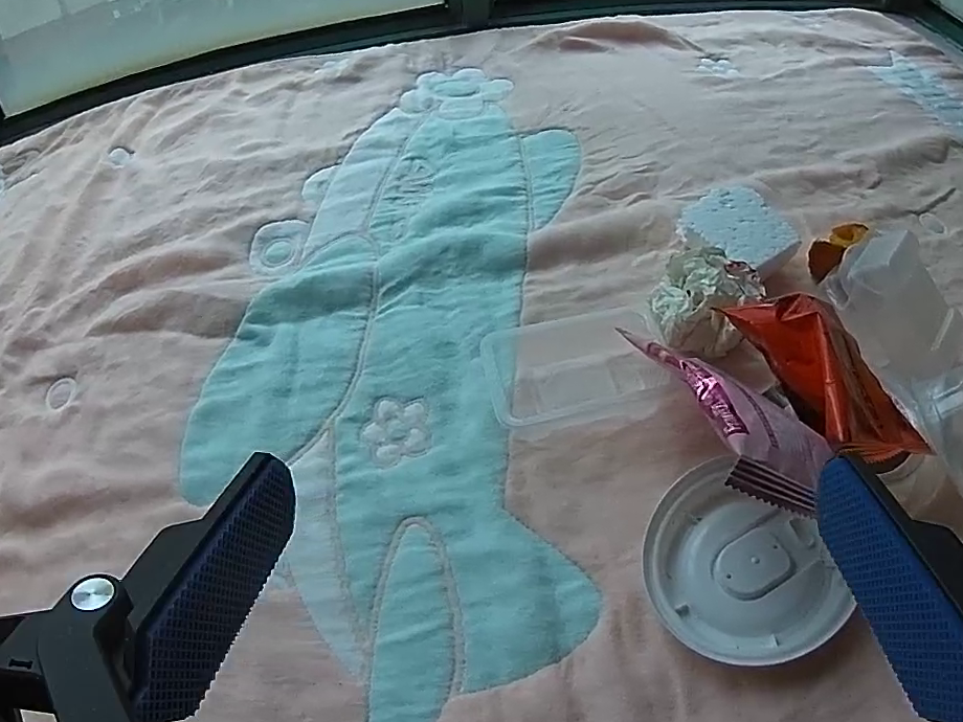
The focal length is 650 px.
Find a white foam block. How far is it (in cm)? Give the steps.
Pixel: (728, 220)
Edges: (697, 201), (794, 252)
Span in the image = sqrt((794 - 697)^2 + (252 - 201)^2) = 110 px
Real span ≈ 6.8 cm
Depth = focal length * real span / span in the image = 650 * 6.8 / 110 = 40.2 cm
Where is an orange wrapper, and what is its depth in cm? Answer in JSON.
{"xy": [798, 333], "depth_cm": 24.9}
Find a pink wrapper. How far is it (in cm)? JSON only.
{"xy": [762, 432], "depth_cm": 19.7}
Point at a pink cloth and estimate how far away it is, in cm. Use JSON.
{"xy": [24, 366], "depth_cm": 31.8}
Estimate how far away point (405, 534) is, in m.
0.267
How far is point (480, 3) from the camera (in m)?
0.653
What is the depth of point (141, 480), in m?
0.273
